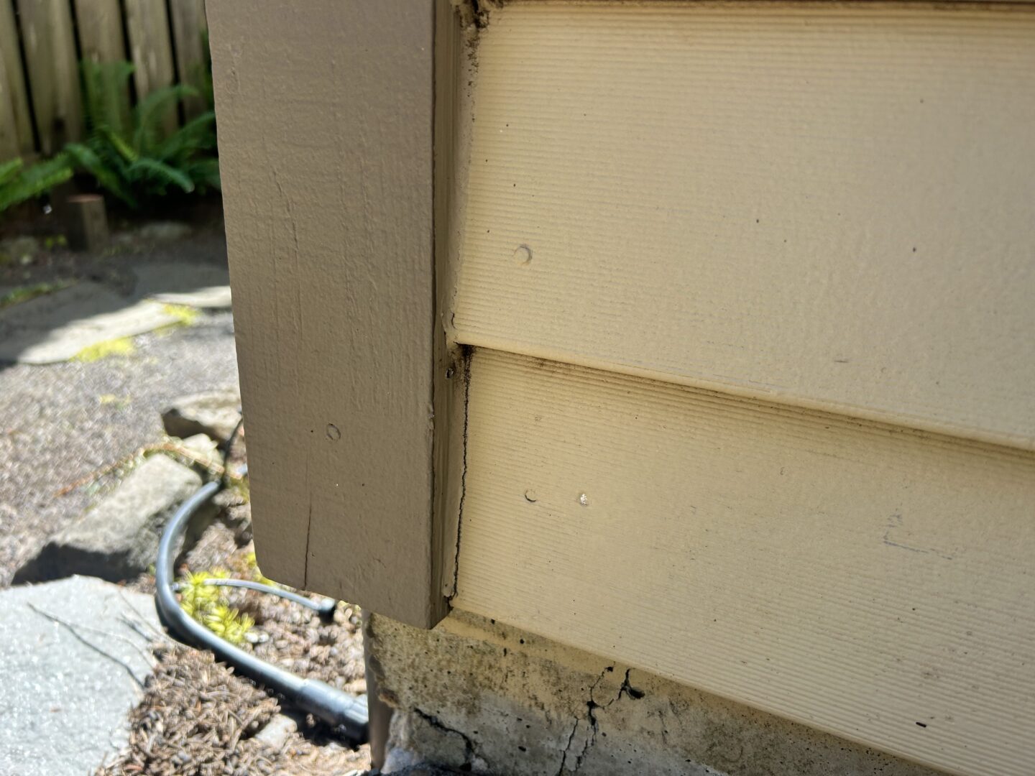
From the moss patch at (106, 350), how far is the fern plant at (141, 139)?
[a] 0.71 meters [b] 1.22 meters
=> [b]
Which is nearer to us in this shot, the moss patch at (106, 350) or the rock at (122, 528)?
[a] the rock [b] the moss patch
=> [a]
